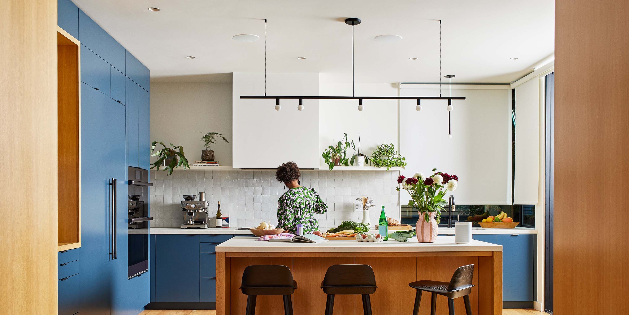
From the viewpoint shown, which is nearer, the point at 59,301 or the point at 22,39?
the point at 22,39

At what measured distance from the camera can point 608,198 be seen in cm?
146

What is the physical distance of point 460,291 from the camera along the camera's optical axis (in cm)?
299

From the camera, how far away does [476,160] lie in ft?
19.0

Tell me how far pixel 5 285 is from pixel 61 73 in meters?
1.97

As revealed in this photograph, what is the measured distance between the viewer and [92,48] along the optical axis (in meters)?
3.57

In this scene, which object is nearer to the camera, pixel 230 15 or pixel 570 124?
pixel 570 124

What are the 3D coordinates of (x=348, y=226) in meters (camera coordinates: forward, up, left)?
(3.77, -0.57, -0.28)

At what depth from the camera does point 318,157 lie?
5.24 m

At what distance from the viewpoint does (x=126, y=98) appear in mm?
4344

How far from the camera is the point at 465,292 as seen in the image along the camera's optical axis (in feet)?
9.98

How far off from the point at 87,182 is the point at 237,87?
2174 mm

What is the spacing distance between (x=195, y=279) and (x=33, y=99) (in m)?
3.81

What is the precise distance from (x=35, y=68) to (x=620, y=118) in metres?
1.97

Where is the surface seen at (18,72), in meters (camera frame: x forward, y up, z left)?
(1.54, 0.28, 0.99)

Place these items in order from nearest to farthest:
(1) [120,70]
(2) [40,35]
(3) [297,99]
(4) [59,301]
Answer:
(2) [40,35] → (4) [59,301] → (1) [120,70] → (3) [297,99]

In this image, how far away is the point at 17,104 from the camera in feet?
5.00

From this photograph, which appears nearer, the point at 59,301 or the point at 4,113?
the point at 4,113

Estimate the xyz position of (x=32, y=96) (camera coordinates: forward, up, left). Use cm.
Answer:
(163, 22, 100)

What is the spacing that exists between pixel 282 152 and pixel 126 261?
1.96m

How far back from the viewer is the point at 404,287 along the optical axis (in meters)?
3.52

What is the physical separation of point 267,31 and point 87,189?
1889mm

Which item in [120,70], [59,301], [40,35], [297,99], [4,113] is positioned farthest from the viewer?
[297,99]
